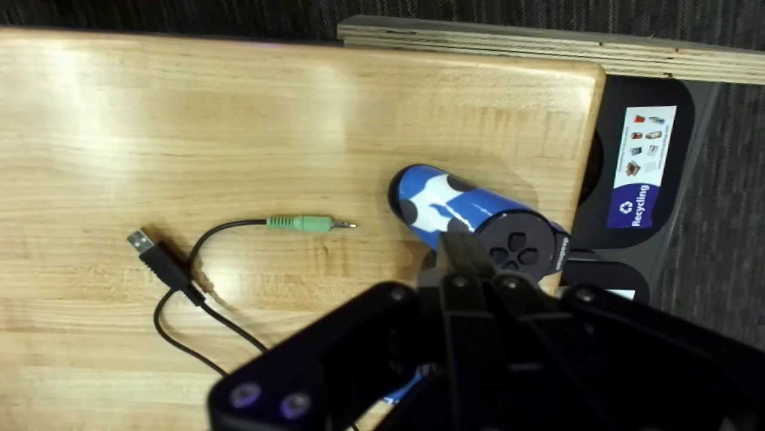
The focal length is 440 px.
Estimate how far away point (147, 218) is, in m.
0.257
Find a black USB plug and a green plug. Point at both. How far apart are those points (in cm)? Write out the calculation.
Black USB plug: pixel (164, 266), depth ≈ 25.4 cm
Green plug: pixel (302, 223), depth ≈ 24.8 cm
Difference across the image ≈ 8.4 cm
Depth difference = 25.4 - 24.8 = 0.6 cm
Distance = √(difference across the image² + depth difference²) = √(8.4² + 0.6²) = 8.4 cm
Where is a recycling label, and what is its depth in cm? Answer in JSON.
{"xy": [640, 170], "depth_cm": 72.9}
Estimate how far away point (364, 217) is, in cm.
25.6
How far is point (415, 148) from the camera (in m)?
0.241
